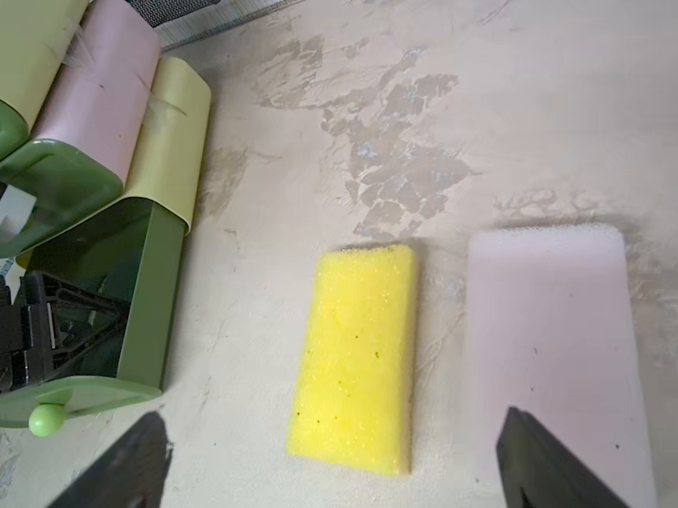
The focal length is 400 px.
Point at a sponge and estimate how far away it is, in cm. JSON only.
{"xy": [350, 419], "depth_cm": 21.7}
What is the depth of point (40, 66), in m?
0.300
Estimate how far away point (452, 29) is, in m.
0.350
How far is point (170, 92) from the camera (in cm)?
42.2
